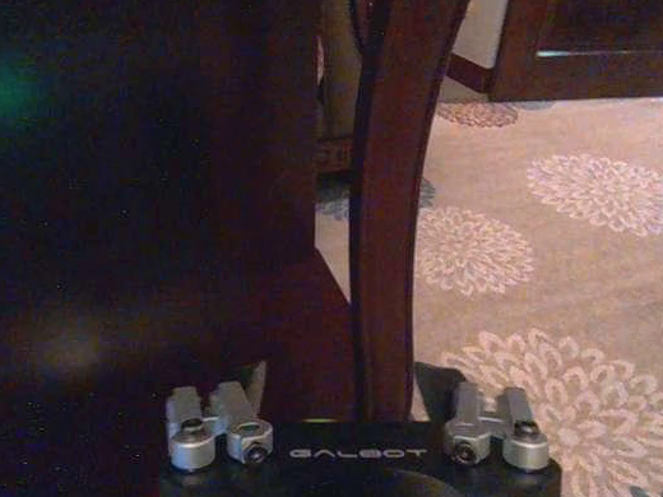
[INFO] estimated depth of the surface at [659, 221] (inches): 49.7
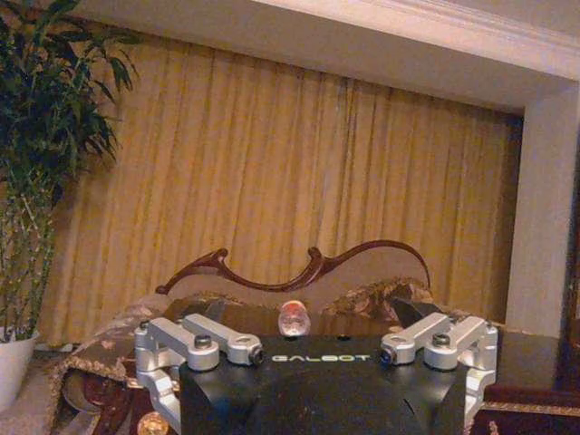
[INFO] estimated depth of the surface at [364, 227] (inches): 112.2
